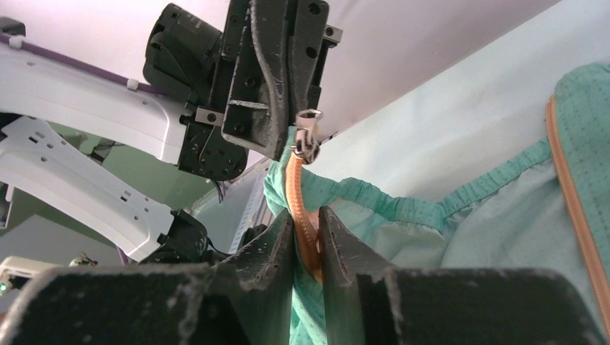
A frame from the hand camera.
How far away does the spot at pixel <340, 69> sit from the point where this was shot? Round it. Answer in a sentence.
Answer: Along the camera's viewing axis, the spot at pixel <340, 69> is 20 in out.
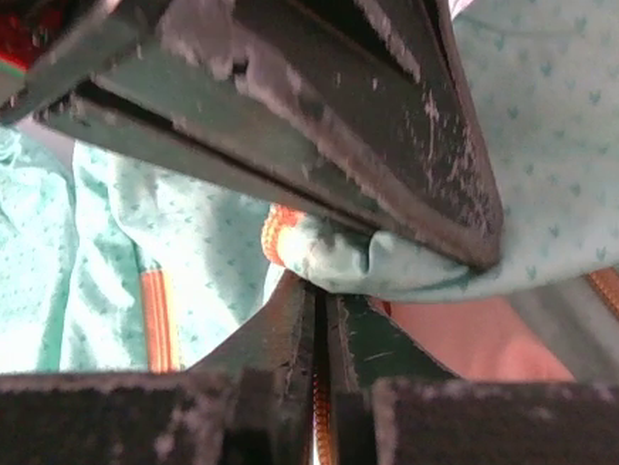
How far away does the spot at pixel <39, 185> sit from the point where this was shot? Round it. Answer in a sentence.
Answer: Along the camera's viewing axis, the spot at pixel <39, 185> is 11 in out.
